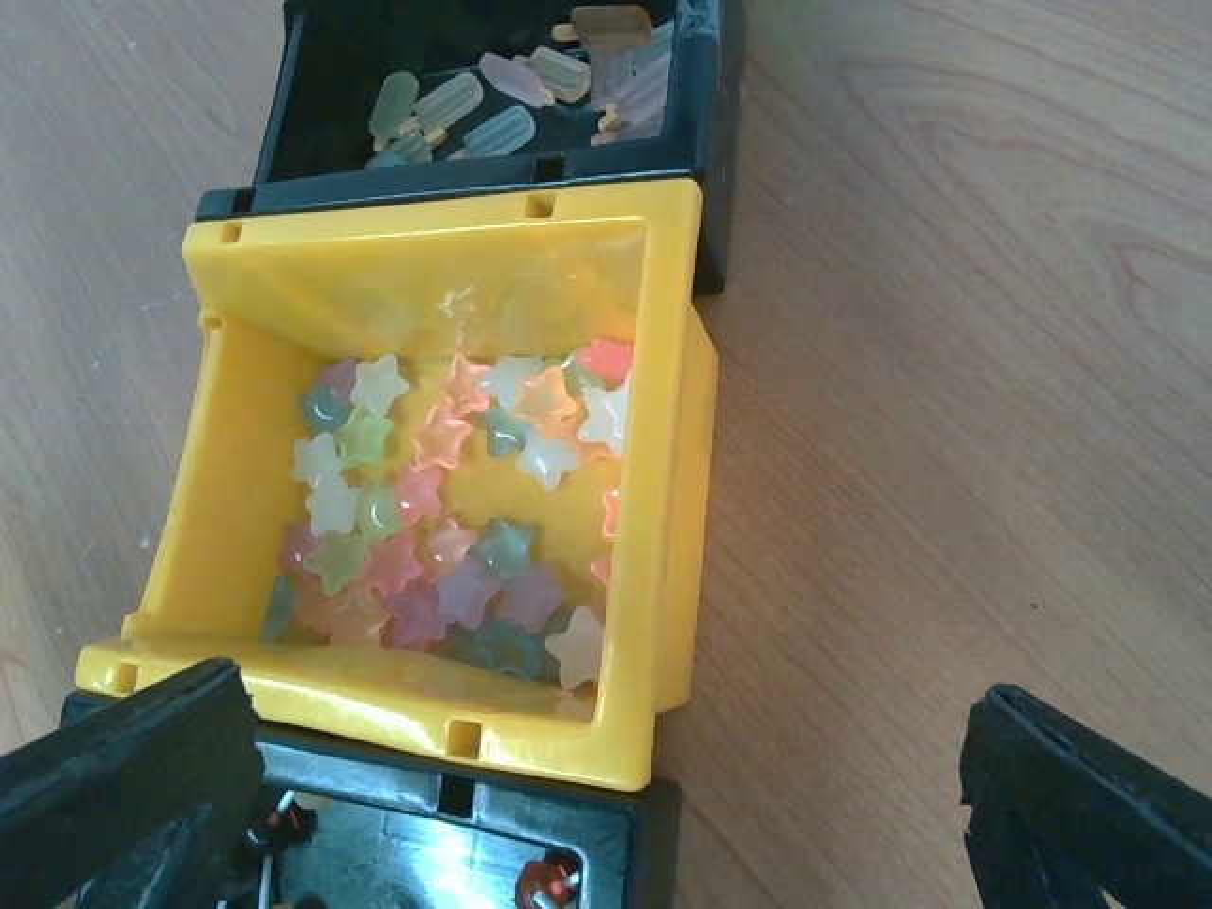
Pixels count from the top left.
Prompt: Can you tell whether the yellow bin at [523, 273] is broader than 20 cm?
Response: No.

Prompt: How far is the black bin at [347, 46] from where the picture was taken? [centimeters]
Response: Roughly 27.5 cm.

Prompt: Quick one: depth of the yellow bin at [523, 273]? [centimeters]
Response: Roughly 18.3 cm.

